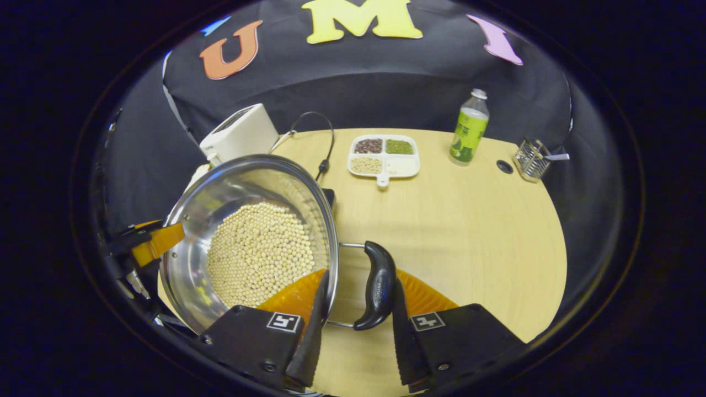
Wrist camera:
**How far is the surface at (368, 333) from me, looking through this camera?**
18.8 cm from the camera.

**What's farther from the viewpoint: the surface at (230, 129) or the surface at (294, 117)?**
The surface at (294, 117).

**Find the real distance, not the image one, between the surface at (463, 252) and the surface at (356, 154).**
Approximately 31.8 cm.

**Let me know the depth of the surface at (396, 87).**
Close to 43.5 cm.

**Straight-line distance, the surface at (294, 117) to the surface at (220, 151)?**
About 33.3 cm, straight-line.

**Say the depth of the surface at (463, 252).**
Approximately 25.0 cm.

